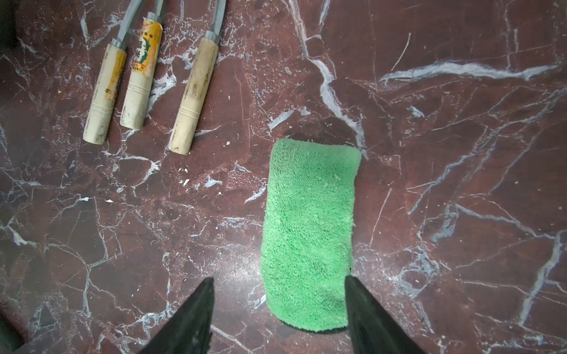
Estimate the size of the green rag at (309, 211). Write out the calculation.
Actual span ~ 15.6 cm
Edges: (300, 328), (315, 143)
Apparent span = sqrt((315 - 300)**2 + (328 - 143)**2) = 186 px
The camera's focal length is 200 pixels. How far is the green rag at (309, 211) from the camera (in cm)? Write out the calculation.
Depth = focal length * actual span / apparent span = 200 * 15.6 / 186 = 16.8 cm
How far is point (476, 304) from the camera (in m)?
0.186
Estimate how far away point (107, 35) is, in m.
0.290
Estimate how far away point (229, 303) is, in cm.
25.7
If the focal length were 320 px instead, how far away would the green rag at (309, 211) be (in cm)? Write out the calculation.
Depth = focal length * actual span / apparent span = 320 * 15.6 / 186 = 26.8 cm
